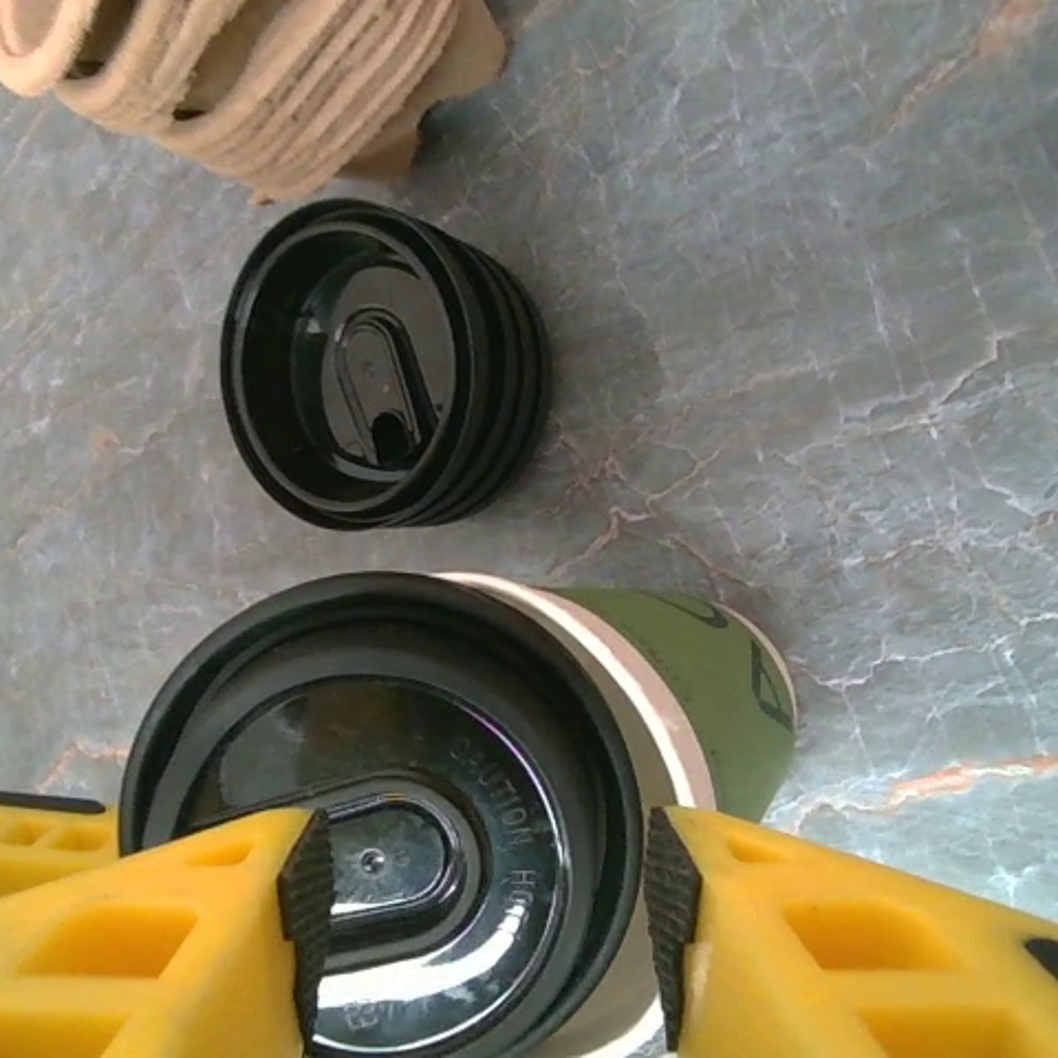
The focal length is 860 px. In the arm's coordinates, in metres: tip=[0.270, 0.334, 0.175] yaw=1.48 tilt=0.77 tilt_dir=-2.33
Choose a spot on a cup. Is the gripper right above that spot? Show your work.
Cup: at (693, 688)
Where the gripper would land: (682, 745)
Gap right in the picture ≈ -0.010 m
Gap up in the picture ≈ 0.003 m
Picture right, in the arm's axes = (cos(yaw), sin(yaw)) = (cos(1.48), sin(1.48)) = (0.091, 0.996)
Picture up, in the arm's axes = (-sin(yaw), cos(yaw)) = (-0.996, 0.091)
Move = gap right × picture right + gap up × picture up = -0.010 × (0.091, 0.996) + 0.003 × (-0.996, 0.091) = (-0.004, -0.010) m
New position = tip + move = (0.270, 0.334) + (-0.004, -0.010) = (0.266, 0.324) m
Length of the move = √((-0.004)² + (-0.010)²) = 0.011 m
Lined up (within 0.02 m)? 0.011 < 0.02, so yes
